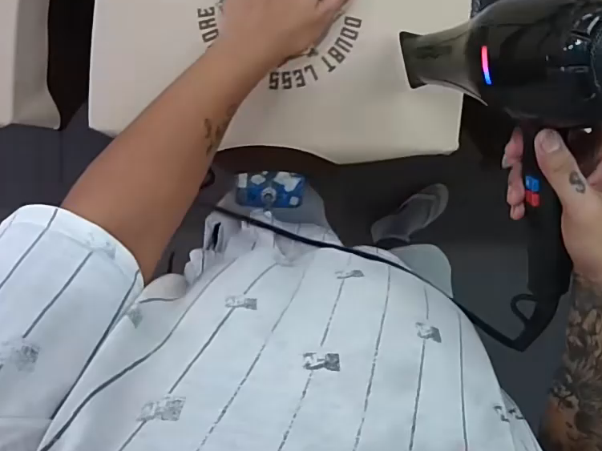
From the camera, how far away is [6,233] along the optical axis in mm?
283

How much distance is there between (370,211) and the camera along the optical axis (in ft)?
4.514

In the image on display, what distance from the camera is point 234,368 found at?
262 millimetres

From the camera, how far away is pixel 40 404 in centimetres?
19.8

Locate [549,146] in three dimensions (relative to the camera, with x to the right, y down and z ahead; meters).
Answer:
(0.150, -0.046, 0.268)

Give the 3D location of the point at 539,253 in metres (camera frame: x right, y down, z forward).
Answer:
(0.166, 0.023, 0.316)

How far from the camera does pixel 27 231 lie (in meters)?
0.286

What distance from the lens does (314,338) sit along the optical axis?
0.981 feet

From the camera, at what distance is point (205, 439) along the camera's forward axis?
207mm

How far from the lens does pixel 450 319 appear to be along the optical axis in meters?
0.370

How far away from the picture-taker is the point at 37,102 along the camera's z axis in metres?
0.526
